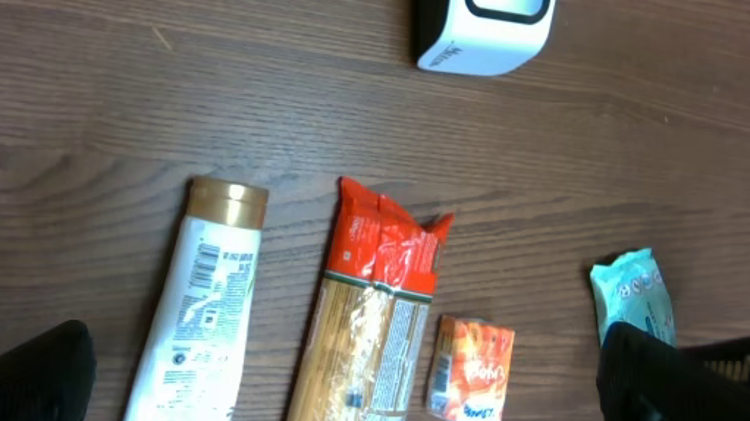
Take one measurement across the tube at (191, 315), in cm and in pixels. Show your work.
Real size ≈ 5.5 cm
Opposite edges: (157, 307), (245, 329)
Apparent size = √((245 − 157)² + (329 − 307)²) = 91 px
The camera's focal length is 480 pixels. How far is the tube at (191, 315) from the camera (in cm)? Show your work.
Depth = focal length × real size ÷ apparent size = 480 × 5.5 ÷ 91 = 29.0 cm
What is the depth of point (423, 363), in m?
0.374
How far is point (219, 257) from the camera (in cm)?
28.5
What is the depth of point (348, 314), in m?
0.321
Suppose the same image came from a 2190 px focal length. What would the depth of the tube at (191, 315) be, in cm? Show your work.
Depth = focal length × real size ÷ apparent size = 2190 × 5.5 ÷ 91 = 132.4 cm
